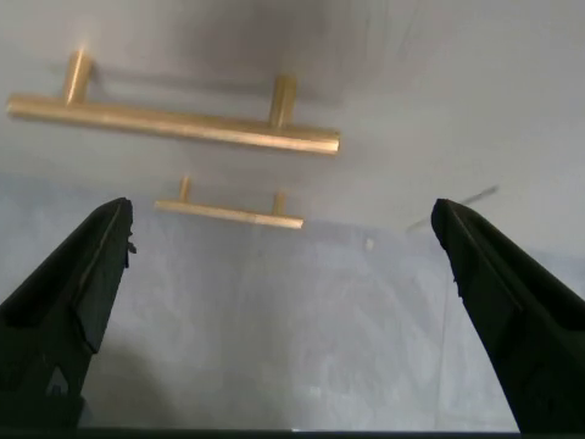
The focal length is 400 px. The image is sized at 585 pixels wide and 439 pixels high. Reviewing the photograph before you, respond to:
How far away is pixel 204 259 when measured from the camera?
58.1cm

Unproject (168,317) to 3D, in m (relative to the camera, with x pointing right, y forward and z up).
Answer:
(-0.180, 0.566, -0.142)

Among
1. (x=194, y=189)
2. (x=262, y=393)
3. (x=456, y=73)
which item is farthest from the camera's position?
(x=262, y=393)

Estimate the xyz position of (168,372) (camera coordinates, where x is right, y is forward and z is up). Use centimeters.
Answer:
(-17.6, 55.2, -21.6)

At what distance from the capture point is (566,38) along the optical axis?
0.130m

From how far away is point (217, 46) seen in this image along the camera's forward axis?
0.507ft

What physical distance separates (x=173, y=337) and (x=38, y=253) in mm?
252

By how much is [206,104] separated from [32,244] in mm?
529

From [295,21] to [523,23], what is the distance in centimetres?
6.9

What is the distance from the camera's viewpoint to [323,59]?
0.157 m

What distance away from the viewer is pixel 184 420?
543mm

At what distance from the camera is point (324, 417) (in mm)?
543

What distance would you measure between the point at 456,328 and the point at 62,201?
608 mm

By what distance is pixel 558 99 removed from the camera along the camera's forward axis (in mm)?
167

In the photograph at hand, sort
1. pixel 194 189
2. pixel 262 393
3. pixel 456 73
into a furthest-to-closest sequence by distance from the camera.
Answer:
pixel 262 393
pixel 194 189
pixel 456 73

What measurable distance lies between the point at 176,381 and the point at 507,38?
55.6 cm

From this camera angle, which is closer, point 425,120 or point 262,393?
point 425,120

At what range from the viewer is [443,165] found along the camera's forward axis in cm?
25.8

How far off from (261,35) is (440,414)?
0.552 m

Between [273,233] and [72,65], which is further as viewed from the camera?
[273,233]

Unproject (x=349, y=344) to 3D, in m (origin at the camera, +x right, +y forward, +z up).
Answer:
(0.076, 0.561, -0.172)

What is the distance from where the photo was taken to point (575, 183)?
0.264m
